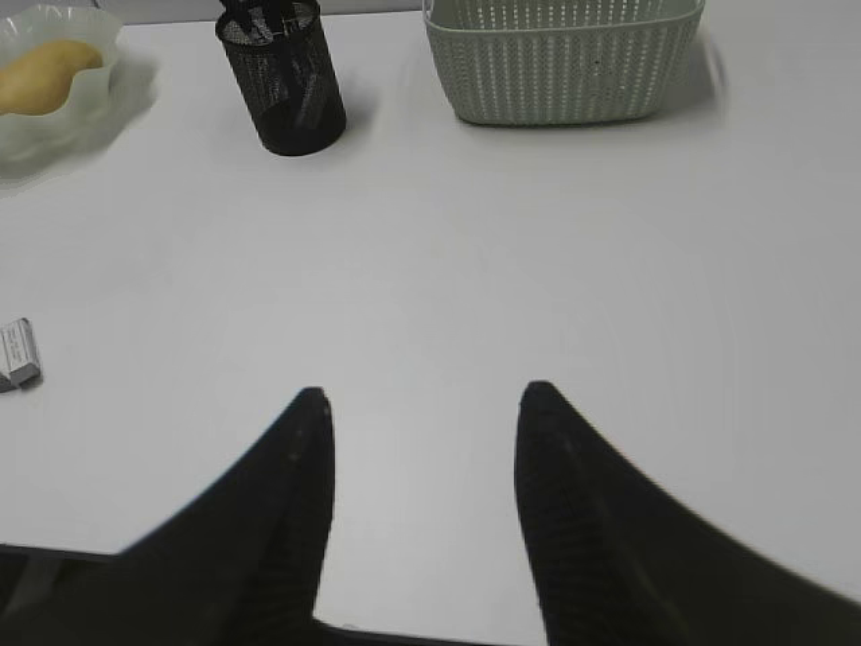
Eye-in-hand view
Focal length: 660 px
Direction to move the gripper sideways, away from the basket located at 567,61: left.
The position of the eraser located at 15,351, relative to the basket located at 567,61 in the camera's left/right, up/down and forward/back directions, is 36.2 cm left, 19.8 cm down and 2.7 cm back.
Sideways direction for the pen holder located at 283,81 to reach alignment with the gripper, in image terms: right.
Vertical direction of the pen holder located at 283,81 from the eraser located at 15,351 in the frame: up
